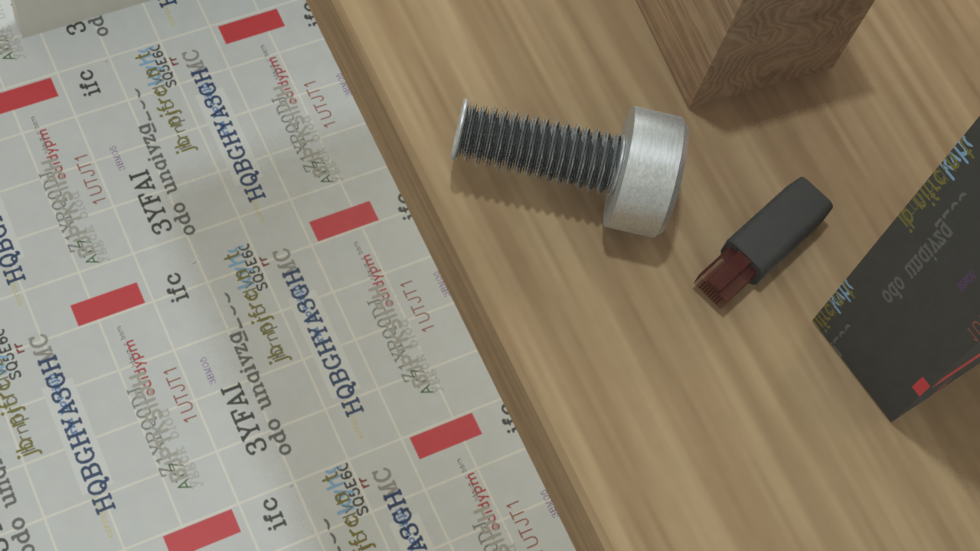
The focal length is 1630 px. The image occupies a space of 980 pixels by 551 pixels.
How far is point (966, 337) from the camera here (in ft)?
1.450

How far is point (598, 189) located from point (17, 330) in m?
0.938

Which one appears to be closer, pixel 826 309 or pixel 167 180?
pixel 826 309

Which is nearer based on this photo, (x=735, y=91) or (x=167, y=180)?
(x=735, y=91)

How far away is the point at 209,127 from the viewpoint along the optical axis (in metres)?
1.440

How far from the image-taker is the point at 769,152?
0.531 meters

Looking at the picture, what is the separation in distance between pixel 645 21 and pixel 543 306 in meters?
0.113

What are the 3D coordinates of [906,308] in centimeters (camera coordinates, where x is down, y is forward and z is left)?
(0.9, 46.0, -11.7)

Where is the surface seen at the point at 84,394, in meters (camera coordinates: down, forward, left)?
(0.096, 1.321, 0.329)

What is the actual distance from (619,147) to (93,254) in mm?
959

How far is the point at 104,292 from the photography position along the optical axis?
136.1 centimetres

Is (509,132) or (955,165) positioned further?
(509,132)

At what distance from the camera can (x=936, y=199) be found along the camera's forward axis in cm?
42.4

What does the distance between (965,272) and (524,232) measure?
0.138m

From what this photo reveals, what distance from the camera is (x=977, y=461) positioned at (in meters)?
0.496

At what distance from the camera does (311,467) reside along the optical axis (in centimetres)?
132.4

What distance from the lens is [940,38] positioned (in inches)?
22.09
